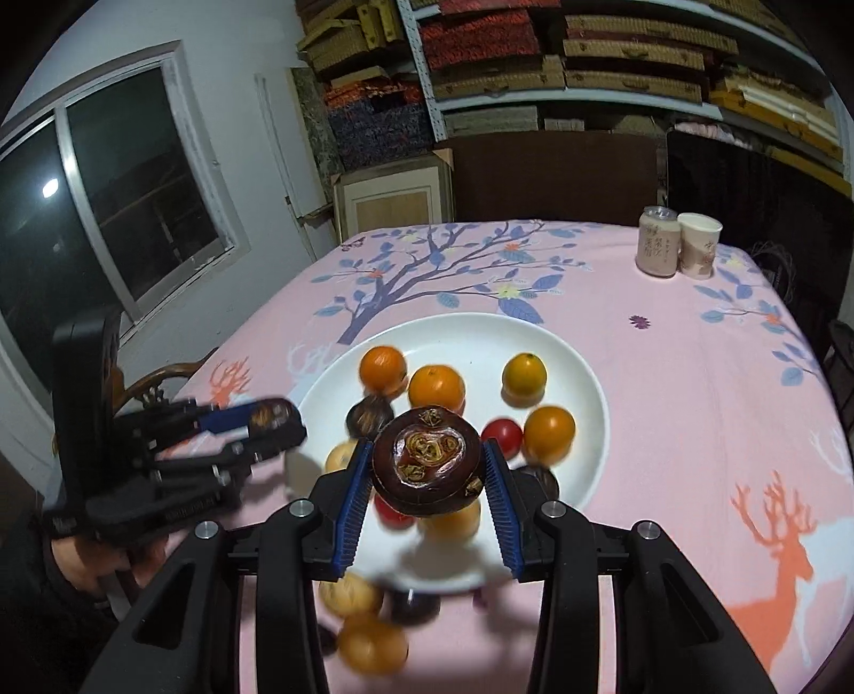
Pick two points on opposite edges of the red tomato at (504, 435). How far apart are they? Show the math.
Real size ≈ 3.0 cm
Edge pixels: (488, 423), (520, 448)
Apparent size = √((520 − 488)² + (448 − 423)²) = 41 px
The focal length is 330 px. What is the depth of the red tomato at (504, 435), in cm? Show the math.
Distance = focal length × real size ÷ apparent size = 330 × 3.0 ÷ 41 = 24.1 cm
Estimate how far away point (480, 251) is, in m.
0.529
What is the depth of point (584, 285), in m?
0.394
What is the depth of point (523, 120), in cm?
99.8
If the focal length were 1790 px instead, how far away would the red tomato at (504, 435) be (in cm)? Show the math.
Distance = focal length × real size ÷ apparent size = 1790 × 3.0 ÷ 41 = 131.0 cm
